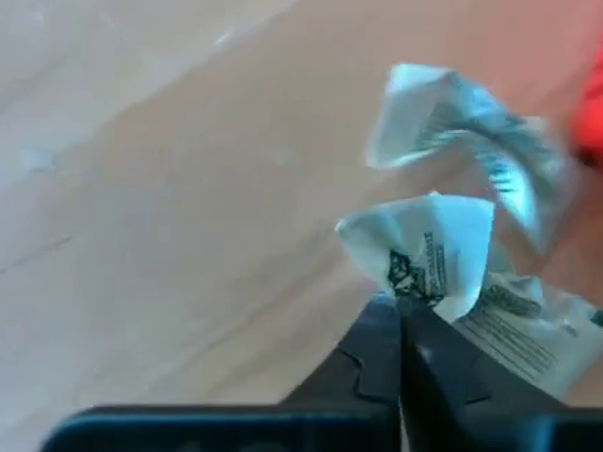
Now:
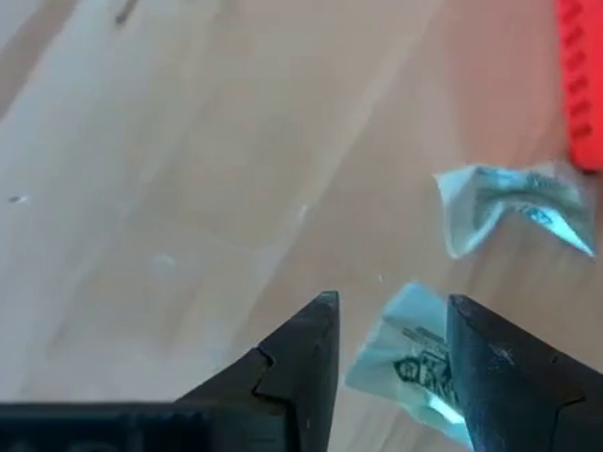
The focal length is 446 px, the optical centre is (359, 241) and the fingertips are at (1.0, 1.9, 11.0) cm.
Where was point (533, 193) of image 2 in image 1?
[505, 143]
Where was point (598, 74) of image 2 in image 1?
out of view
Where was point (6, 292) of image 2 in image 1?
out of view
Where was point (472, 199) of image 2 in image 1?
[427, 112]
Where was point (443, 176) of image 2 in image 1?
[403, 66]
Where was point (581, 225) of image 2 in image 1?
[547, 208]
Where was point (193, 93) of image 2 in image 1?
out of view
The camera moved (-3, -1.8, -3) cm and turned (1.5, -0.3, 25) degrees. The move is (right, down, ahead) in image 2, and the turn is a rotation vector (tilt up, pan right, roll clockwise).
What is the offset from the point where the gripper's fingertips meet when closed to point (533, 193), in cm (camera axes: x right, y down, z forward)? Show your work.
Match in image 1: (505, 143)
Lens distortion: small
With the camera's turn undone = (505, 143) rotated by (-1.5, 0.3, -25) degrees = (454, 102)
Disparity in y = 102 − 193 = -91 px
Pixels from centre = 102 − 241 = -139 px
Depth = (focal length × move down − pixels from centre × move ahead) / disparity = (446 × (-1.8) − (-139) × (-3)) / (-91) = (-802.8 − 417) / (-91) = -1219.8 / (-91) = 13.4 cm
Right of the camera = (x − centre x) × depth / focal length = (533 − 359) × 13.4 / 446 = 5.2 cm
Down from the camera = (y − centre y) × depth / focal length = (193 − 241) × 13.4 / 446 = -1.4 cm
From the fingertips = (right, down, depth) − fingertips = (5.2, -1.4, 13.4) − (1.0, 1.9, 11.0) = (4.2, -3.3, 2.4) cm
Between the fingers? no
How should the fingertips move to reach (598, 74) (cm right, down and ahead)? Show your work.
Match in image 1: out of view, so can't triangulate
Estimated depth ≈ 11.6 cm
Right of the camera = (x − centre x) × depth / focal length = (598 − 359) × 11.6 / 446 = 6.2 cm
Down from the camera = (y − centre y) × depth / focal length = (74 − 241) × 11.6 / 446 = -4.3 cm
From the fingertips = (right, down, depth) − fingertips = (6.2, -4.3, 11.6) − (1.0, 1.9, 11.0) = (5.2, -6.2, 0.6) cm
Between the fingers? no
